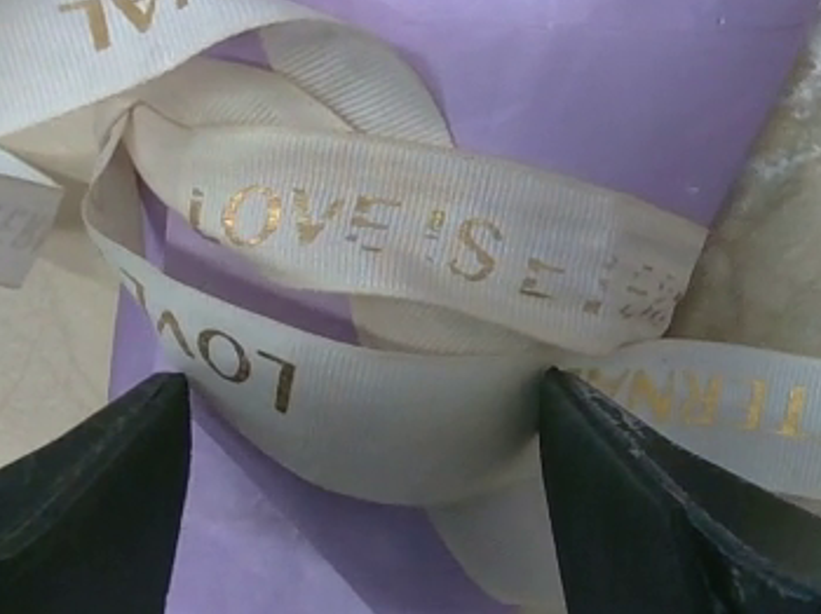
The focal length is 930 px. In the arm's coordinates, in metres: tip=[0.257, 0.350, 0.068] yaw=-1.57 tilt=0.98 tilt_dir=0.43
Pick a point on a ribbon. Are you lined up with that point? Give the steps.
Ribbon: at (489, 273)
Where the gripper would land if lowered vertically: (361, 392)
Offset right in the picture ~ 0.026 m
Offset up in the picture ~ 0.020 m
Picture right, in the arm's axes = (cos(yaw), sin(yaw)) = (cos(-1.57), sin(-1.57)) = (0.001, -1.000)
Picture up, in the arm's axes = (-sin(yaw), cos(yaw)) = (1.000, 0.001)
Move = offset right * picture right + offset up * picture up = 0.026 * (0.001, -1.000) + 0.020 * (1.000, 0.001) = (0.020, -0.026) m
Target = tip + move = (0.257, 0.350) + (0.020, -0.026) = (0.277, 0.324) m
Length of the move = sqrt(0.020**2 + (-0.026)**2) = 0.033 m
Lined up (within 0.02 m)? 0.033 >= 0.02, so no
